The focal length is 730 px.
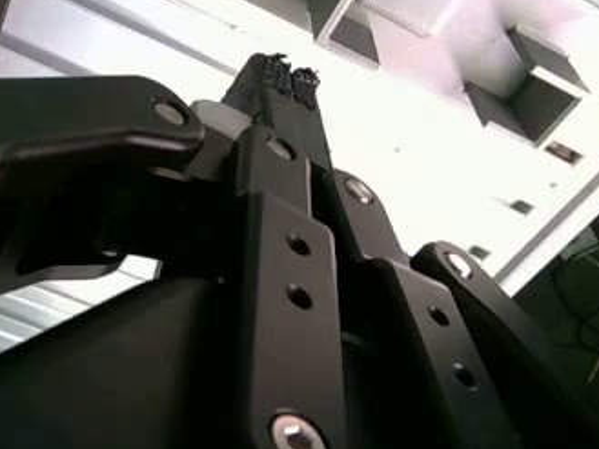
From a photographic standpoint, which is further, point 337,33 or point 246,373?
point 337,33

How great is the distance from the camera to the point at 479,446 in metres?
0.085

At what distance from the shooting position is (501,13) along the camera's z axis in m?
0.362

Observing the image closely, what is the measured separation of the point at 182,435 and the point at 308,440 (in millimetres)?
13

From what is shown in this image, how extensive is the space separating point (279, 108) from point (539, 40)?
26.2 centimetres

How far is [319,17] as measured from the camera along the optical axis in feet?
1.090

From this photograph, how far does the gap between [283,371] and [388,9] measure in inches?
6.25

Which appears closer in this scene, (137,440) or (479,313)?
(137,440)

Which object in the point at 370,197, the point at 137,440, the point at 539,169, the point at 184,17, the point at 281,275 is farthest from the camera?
the point at 539,169

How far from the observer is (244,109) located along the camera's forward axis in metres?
0.155

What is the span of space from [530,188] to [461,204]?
3.9cm

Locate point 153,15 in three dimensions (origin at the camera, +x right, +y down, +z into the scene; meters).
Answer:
(-0.073, -0.105, 0.358)

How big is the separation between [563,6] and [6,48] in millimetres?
278

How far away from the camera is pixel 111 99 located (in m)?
0.110

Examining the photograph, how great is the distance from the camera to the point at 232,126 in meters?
0.141

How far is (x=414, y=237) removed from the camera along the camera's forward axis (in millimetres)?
454

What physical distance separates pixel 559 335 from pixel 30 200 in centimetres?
172.6

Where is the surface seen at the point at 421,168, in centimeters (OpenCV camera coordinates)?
(6.8, -3.2, 42.4)

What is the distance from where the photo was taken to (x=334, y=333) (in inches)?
3.49

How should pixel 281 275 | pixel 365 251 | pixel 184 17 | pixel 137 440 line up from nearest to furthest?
pixel 137 440 → pixel 281 275 → pixel 365 251 → pixel 184 17

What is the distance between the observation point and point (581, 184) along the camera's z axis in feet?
1.426

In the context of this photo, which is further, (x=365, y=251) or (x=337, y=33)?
(x=337, y=33)

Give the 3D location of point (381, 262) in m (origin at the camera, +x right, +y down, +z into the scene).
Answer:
(0.013, 0.006, 0.115)
